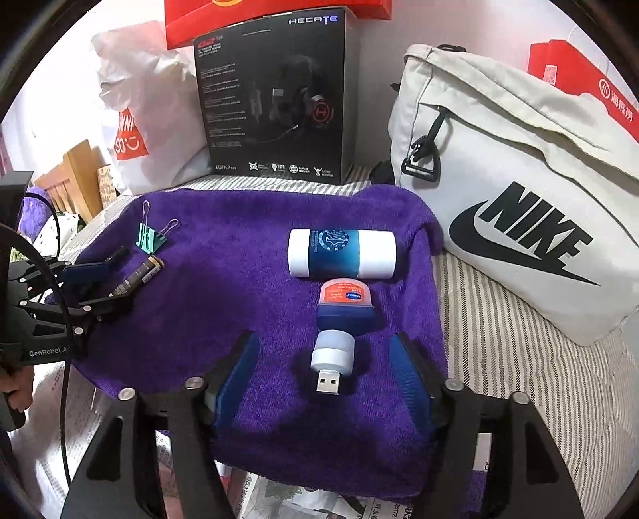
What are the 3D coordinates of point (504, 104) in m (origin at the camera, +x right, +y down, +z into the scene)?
(0.144, -0.134, 0.122)

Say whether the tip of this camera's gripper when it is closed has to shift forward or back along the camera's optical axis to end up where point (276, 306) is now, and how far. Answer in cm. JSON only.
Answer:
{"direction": "forward", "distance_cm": 4.1}

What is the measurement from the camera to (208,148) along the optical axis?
313 millimetres

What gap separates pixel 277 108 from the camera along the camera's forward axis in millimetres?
249

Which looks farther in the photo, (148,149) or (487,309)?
(148,149)

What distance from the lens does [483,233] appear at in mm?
166

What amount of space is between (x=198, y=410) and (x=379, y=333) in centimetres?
11.9

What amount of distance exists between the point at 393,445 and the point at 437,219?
6.90 inches

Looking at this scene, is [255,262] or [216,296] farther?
[255,262]

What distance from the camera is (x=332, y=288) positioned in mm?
158

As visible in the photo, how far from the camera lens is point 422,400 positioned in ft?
0.24

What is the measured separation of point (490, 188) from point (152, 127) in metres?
0.39

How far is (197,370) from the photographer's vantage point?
0.439ft

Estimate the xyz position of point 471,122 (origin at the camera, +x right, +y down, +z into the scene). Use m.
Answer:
(0.115, -0.118, 0.142)

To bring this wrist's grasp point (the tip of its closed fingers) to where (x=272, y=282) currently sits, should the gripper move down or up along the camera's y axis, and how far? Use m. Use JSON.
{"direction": "up", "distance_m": 0.028}

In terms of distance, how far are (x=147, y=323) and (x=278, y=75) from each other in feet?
0.95

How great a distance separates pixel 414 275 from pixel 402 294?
0.02 m

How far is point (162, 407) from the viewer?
6.4 centimetres

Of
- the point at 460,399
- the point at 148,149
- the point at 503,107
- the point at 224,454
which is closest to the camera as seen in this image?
the point at 460,399

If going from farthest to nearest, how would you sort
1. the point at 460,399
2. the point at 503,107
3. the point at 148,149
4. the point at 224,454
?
the point at 148,149, the point at 503,107, the point at 224,454, the point at 460,399

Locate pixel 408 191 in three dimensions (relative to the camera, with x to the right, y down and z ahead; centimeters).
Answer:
(7.4, -7.1, 20.1)

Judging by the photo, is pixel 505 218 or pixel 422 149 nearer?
pixel 505 218

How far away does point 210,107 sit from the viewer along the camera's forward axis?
0.26m

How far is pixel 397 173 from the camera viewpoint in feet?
0.71

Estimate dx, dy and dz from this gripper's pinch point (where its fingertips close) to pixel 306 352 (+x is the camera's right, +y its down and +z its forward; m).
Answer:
(-0.012, 0.013, 0.016)

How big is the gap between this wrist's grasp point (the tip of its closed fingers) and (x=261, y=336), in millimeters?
49

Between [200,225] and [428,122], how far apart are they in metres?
0.24
